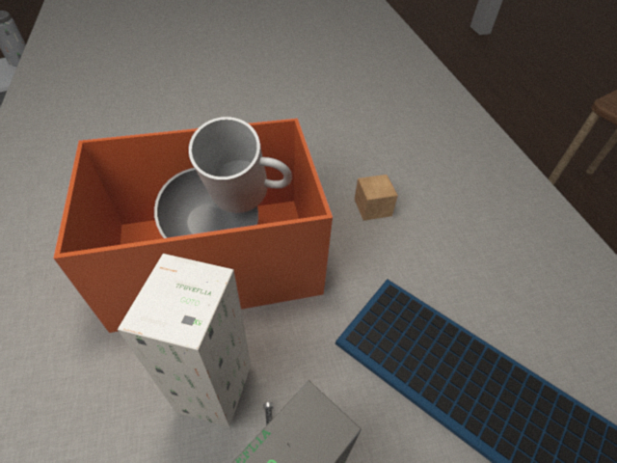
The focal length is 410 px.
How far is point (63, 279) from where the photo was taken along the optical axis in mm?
603

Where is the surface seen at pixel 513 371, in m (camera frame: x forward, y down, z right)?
(0.518, 0.179, 0.261)

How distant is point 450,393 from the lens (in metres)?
0.498

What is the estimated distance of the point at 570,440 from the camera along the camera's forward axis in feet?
1.534

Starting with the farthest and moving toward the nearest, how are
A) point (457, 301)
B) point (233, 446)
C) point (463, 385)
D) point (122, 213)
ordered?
point (122, 213) > point (457, 301) > point (463, 385) > point (233, 446)

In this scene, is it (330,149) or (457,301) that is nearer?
(457,301)

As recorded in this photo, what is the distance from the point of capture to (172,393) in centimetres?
42.6

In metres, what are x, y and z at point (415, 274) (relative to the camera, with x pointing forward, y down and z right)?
(0.630, 0.067, 0.167)

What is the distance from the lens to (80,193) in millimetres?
509

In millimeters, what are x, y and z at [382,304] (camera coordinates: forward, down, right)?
(576, 103, 105)

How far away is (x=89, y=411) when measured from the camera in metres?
0.486

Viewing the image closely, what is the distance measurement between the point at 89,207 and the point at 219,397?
306 millimetres

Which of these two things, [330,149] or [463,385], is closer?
[463,385]

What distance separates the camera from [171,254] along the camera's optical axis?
0.457 meters

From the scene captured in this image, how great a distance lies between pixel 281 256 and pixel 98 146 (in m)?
0.294

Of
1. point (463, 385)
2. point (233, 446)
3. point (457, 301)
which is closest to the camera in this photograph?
point (233, 446)

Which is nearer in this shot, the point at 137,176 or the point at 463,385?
the point at 463,385

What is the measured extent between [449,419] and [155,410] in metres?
0.351

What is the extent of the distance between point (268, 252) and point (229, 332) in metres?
0.126

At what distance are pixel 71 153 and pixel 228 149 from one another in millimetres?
432

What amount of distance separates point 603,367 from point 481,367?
0.175m

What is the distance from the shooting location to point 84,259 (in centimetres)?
43.3

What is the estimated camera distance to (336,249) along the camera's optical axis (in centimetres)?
65.7
